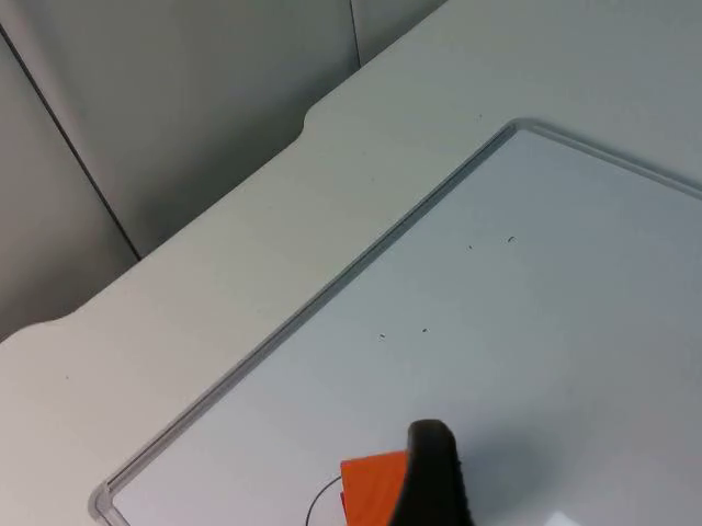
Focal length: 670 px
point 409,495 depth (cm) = 8.9
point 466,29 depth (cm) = 92.2
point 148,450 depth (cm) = 56.7
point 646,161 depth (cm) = 69.9
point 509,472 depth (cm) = 50.5
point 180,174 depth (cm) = 79.8
